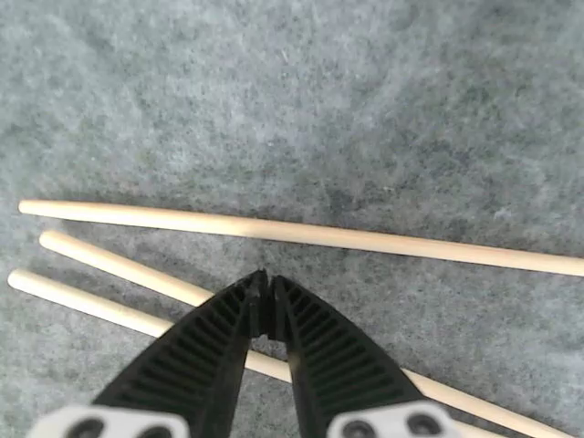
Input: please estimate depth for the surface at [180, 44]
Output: Maybe 0.112 meters.
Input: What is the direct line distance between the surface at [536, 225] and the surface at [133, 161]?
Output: 0.123 meters
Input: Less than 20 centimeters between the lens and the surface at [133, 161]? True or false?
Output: True
